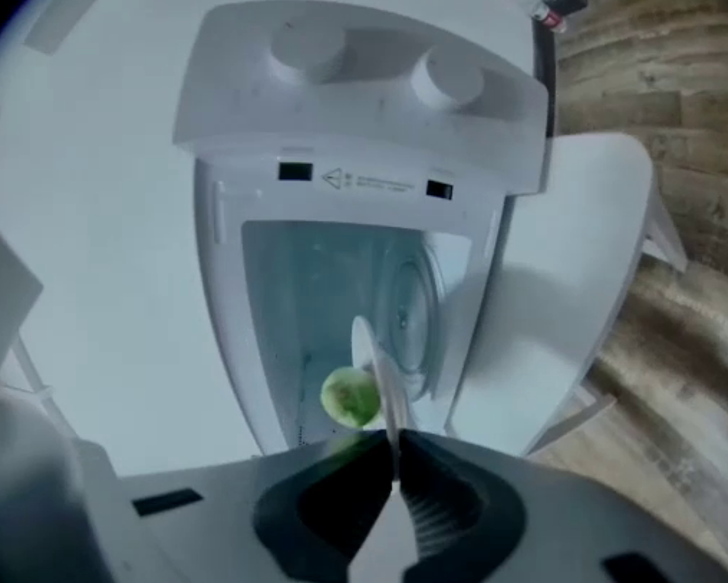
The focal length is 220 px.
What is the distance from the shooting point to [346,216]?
5.83 inches

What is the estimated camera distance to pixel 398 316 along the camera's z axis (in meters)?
0.340

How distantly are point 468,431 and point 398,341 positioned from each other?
0.175 m

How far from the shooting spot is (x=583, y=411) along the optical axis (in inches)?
9.96

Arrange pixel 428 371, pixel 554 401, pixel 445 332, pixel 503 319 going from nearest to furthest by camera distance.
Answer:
pixel 554 401 < pixel 503 319 < pixel 445 332 < pixel 428 371

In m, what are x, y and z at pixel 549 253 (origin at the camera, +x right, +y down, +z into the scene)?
(0.142, -0.034, 0.133)

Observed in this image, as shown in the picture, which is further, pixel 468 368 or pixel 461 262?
pixel 468 368

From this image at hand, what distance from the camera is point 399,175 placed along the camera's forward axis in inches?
5.41

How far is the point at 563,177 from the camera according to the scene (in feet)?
0.382

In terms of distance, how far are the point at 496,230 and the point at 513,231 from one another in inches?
0.79

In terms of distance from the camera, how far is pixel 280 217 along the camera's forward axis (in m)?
0.141

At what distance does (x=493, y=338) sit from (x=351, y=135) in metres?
0.209

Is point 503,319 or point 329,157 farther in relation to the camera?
point 503,319

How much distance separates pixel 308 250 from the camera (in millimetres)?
399

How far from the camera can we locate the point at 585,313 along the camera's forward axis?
0.102m

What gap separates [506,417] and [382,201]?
224mm

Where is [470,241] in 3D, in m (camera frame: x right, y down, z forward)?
(0.091, -0.045, 0.174)
